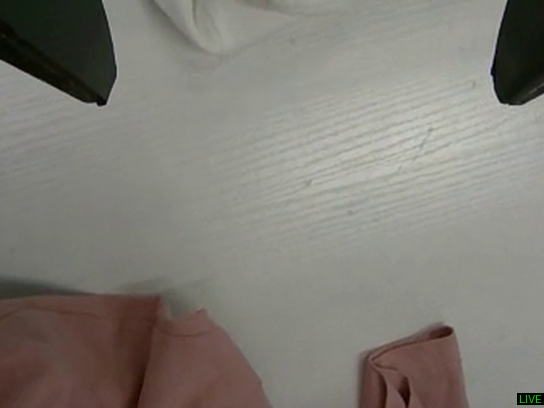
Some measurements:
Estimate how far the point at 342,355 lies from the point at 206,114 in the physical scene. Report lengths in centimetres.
15.7
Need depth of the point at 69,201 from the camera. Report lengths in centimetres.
30.7
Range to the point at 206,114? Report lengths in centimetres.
31.4
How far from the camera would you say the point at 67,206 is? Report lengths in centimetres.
30.8
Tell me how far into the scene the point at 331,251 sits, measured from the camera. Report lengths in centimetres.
34.8
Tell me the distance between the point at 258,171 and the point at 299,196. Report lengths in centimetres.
2.7
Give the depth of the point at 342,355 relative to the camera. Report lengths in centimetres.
36.4
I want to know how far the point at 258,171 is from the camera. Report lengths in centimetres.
32.7
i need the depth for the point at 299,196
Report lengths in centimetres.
33.6
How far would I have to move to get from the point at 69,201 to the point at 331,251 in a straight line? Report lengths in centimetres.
13.7
